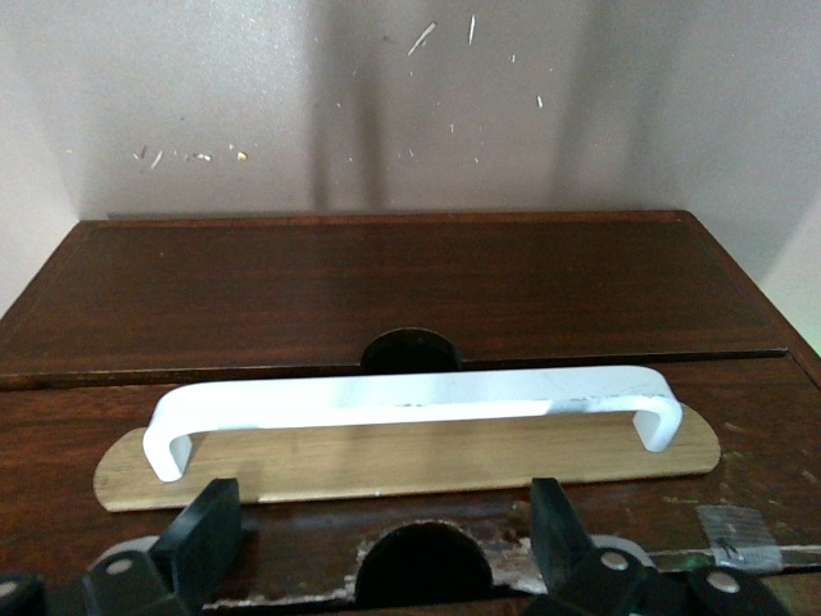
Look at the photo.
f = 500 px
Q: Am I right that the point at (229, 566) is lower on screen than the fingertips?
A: Yes.
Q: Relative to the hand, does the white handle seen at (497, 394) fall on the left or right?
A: Right.
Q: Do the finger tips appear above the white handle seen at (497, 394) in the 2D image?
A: No.
